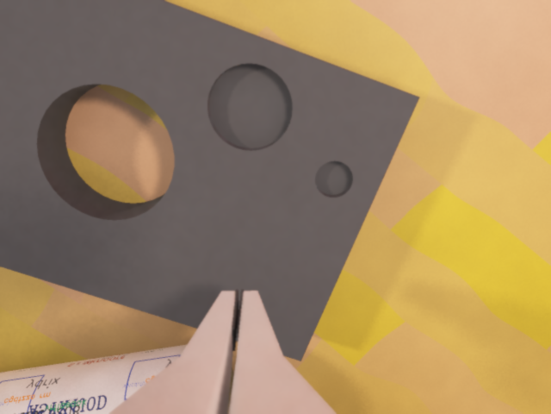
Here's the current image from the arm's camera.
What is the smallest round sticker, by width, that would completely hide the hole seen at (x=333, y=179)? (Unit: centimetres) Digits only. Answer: 1.4
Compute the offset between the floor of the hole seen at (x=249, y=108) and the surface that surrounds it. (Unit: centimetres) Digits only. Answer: 0.5
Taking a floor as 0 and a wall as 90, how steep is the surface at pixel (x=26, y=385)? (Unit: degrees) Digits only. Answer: 81
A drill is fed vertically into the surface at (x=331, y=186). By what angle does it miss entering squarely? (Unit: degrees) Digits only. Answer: 0
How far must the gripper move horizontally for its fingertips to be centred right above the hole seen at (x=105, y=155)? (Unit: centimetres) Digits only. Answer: 6.8
